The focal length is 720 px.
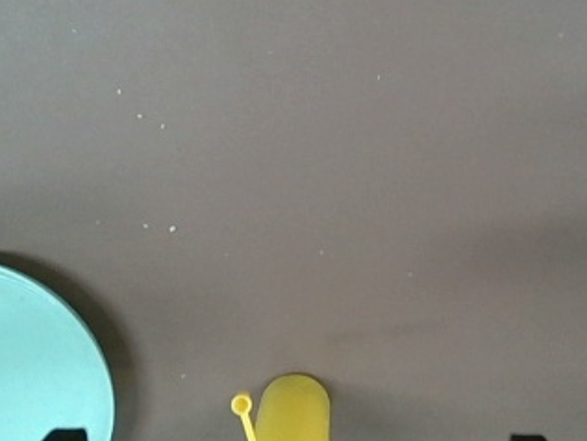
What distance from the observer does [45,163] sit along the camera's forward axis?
19.15 inches

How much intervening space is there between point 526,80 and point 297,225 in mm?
172

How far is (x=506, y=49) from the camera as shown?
425 millimetres

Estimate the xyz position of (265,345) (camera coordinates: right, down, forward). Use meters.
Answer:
(-0.018, 0.085, 0.500)

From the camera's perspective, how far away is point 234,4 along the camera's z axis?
441 millimetres

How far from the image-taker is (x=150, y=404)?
525 mm

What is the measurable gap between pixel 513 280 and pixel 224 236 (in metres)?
0.193

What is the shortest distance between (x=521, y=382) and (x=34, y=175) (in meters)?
0.355

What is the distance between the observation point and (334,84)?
44.5cm

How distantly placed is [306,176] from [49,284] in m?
0.196

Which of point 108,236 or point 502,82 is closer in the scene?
point 502,82

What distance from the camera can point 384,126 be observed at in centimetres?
44.8

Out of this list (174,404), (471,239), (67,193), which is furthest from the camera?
(174,404)

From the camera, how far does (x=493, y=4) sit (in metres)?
0.419

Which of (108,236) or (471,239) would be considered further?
(108,236)

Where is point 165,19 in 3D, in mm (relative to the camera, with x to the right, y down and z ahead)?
(-79, -126, 449)

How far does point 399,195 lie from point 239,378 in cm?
17.2

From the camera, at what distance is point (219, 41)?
44.8 centimetres

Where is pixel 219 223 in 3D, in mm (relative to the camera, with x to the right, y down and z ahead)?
(-48, 1, 481)

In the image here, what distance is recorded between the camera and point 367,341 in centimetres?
48.9

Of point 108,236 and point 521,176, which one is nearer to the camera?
point 521,176

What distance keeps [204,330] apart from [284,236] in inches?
3.52

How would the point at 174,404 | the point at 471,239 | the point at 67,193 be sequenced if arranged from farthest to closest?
the point at 174,404 → the point at 67,193 → the point at 471,239
